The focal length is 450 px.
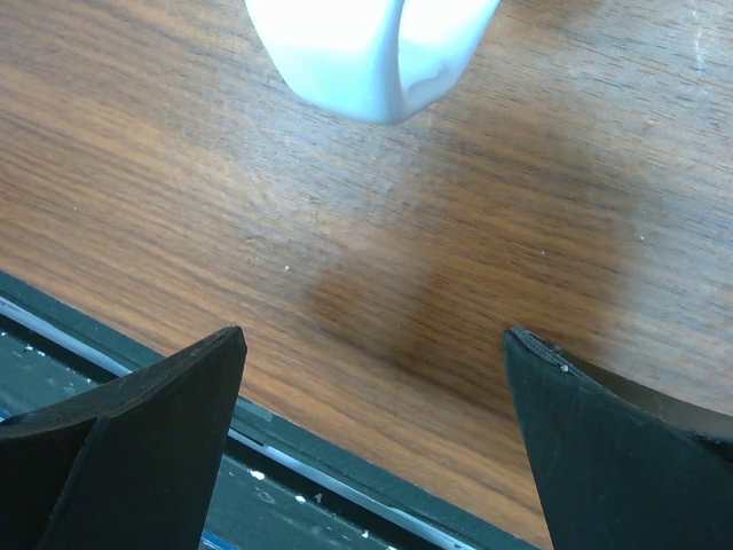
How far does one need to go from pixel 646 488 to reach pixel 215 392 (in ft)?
0.336

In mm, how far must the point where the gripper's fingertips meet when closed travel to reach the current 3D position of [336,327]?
27

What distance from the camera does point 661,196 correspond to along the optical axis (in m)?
0.123

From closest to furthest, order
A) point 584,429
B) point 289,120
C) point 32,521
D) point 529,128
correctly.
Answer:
1. point 32,521
2. point 584,429
3. point 529,128
4. point 289,120

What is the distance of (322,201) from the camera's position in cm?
15.6

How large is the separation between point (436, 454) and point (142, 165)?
16.3cm

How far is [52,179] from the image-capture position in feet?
0.635

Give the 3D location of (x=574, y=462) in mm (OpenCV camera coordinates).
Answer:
(43, 39, 97)

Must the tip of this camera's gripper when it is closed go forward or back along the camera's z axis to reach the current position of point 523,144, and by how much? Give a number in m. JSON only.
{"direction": "back", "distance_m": 0.020}

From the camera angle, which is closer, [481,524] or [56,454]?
[56,454]

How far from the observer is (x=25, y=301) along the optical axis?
0.767 feet

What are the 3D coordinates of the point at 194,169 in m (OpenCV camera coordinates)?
(-0.068, -0.043, 0.169)

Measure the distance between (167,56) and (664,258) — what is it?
0.174 meters

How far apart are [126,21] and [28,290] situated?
152mm

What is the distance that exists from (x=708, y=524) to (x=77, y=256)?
23.7cm

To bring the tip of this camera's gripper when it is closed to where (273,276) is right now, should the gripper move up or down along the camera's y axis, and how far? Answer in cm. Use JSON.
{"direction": "up", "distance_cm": 2.0}

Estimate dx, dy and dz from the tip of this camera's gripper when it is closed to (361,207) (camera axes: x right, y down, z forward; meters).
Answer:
(-0.003, -0.043, 0.003)

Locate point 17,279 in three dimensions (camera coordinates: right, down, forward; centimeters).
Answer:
(-18.4, -0.2, 22.8)

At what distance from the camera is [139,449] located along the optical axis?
0.085 m

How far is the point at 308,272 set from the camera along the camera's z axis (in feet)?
0.552

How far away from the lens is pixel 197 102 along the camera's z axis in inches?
6.23

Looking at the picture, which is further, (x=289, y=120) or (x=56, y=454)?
(x=289, y=120)

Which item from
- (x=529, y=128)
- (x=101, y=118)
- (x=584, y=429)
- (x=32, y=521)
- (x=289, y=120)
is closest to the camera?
(x=32, y=521)

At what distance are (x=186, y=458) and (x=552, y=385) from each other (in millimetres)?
89

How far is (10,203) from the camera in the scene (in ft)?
0.679

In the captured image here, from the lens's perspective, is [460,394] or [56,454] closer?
[56,454]

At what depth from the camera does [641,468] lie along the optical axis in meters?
0.072
